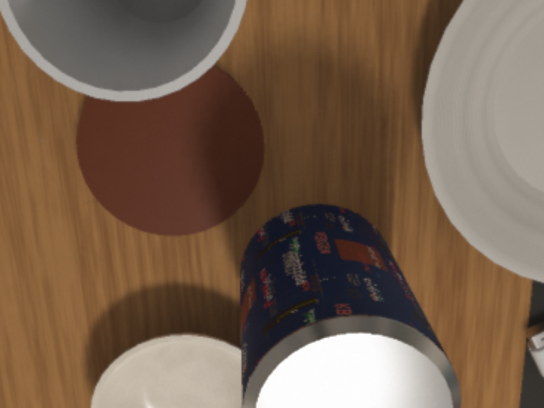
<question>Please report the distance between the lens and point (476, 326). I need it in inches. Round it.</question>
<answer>Depth: 13 in.</answer>
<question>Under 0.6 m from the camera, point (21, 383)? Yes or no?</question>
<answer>yes</answer>
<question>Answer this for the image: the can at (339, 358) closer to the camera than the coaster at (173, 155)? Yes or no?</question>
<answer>yes</answer>
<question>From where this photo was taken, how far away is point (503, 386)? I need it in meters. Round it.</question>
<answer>It's roughly 0.36 m from the lens.</answer>
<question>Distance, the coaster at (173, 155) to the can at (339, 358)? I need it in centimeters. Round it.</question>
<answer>Straight line: 13 cm.</answer>
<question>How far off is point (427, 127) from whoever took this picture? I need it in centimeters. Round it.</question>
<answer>28 cm from the camera.</answer>
